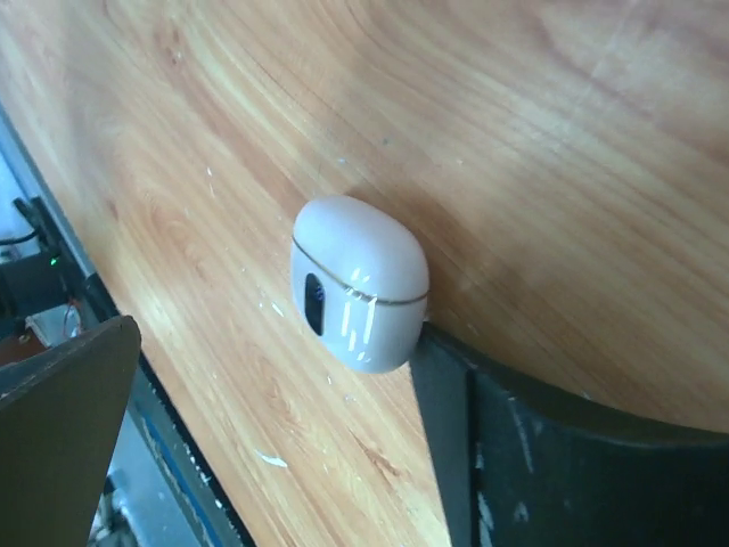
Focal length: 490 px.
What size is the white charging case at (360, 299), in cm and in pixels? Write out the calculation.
True size ≈ 4.7 cm
Edges: (360, 202), (360, 370)
Apparent size = 370 − 202 = 168 px
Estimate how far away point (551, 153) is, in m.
0.103
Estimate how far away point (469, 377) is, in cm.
10.2
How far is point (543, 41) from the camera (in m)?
0.097
